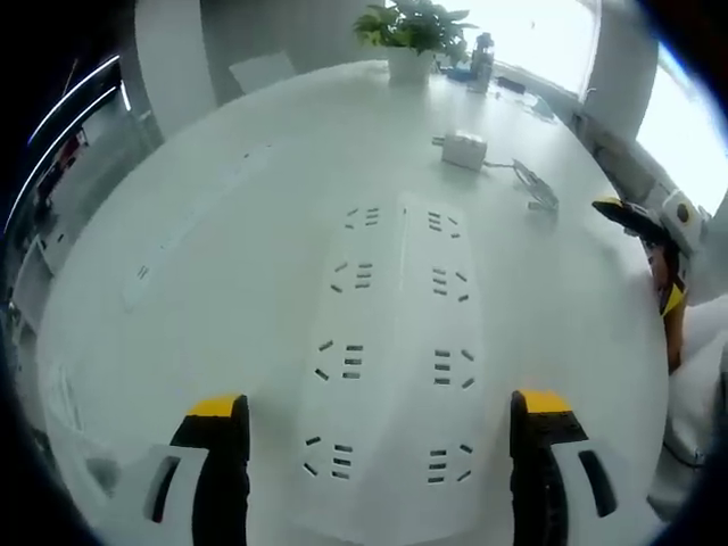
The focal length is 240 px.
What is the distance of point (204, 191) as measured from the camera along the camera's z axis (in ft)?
0.695

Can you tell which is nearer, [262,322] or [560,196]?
[262,322]

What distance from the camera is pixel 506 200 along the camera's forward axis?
0.209 meters

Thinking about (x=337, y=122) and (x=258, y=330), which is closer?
(x=258, y=330)

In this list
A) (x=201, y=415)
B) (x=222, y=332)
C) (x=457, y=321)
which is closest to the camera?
(x=201, y=415)

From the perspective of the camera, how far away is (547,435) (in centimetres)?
5.5

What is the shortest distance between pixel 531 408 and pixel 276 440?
12.0 cm

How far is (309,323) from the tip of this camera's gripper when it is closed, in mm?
45

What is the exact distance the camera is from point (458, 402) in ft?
0.302

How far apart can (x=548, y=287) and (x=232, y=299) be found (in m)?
0.240

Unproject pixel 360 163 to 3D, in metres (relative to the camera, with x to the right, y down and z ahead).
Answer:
(-0.014, -0.125, 0.227)

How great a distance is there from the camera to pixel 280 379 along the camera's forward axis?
11.8cm

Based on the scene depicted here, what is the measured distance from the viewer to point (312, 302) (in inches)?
5.63

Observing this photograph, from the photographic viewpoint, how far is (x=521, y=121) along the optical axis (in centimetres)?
40.5

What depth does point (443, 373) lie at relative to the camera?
9.8 centimetres

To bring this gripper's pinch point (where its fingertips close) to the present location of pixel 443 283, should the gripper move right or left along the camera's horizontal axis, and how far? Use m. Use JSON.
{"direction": "right", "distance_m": 0.039}

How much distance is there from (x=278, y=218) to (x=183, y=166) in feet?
0.903

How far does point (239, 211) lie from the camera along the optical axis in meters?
0.192

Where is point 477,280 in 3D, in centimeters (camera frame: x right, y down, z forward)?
(7.3, -0.3, 15.8)

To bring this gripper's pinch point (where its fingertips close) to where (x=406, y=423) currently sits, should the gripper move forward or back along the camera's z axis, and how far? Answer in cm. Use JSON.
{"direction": "back", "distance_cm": 3.8}

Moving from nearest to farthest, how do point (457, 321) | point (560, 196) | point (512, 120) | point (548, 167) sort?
point (457, 321)
point (560, 196)
point (548, 167)
point (512, 120)

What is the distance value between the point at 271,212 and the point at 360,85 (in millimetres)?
545

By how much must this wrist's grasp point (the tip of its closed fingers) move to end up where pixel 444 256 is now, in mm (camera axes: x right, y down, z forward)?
(43, -66, 6)

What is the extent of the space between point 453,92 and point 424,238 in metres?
0.643

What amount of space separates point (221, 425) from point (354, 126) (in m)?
0.357

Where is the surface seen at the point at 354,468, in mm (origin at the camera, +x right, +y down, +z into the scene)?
(-7, 74, 75)

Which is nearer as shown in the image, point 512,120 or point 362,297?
point 362,297
